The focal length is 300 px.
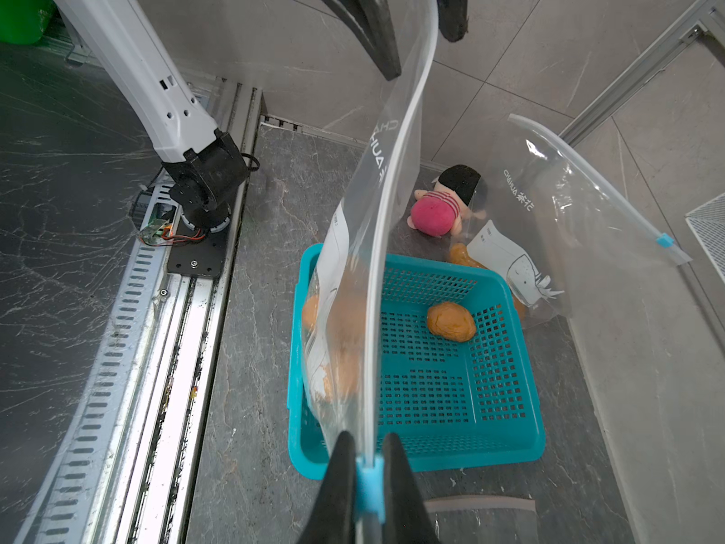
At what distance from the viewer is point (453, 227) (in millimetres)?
625

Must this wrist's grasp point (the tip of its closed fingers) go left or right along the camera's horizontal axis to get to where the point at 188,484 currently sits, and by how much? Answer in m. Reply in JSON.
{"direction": "left", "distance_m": 0.205}

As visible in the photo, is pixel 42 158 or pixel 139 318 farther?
pixel 42 158

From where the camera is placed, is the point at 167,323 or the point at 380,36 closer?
the point at 380,36

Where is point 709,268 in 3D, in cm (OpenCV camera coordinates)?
(57.3, -0.6, 47.9)

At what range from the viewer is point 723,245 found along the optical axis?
41.6cm

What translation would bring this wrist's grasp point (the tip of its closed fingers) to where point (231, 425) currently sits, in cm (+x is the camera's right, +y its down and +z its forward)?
(-17.0, 13.2, 30.0)

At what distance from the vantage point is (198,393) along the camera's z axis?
0.401m

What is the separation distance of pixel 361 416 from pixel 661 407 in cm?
70.6

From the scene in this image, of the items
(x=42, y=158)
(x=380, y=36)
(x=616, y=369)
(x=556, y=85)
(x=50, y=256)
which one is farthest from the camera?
(x=556, y=85)

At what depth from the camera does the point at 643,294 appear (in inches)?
22.08

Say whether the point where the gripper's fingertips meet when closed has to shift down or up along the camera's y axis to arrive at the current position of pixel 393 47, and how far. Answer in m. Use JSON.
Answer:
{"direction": "up", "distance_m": 0.161}

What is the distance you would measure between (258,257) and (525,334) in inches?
21.02

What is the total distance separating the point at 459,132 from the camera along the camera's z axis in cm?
74.3

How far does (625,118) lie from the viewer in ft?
2.072

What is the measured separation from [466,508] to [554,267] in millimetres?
349

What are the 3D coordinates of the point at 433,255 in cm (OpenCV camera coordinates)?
(14.8, -3.2, 62.3)

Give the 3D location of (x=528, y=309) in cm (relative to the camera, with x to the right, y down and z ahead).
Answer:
(27.5, 5.9, 49.3)

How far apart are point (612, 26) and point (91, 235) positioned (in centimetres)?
92.5

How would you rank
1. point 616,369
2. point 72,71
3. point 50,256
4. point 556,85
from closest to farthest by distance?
1. point 50,256
2. point 72,71
3. point 616,369
4. point 556,85

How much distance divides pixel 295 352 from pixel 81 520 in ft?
0.854

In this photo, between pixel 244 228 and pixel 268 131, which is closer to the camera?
pixel 244 228

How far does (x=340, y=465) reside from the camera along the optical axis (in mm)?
75

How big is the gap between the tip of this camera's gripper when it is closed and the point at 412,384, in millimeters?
418

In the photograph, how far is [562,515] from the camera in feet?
1.577

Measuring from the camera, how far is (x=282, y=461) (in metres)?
0.395

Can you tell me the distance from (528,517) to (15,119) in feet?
3.106
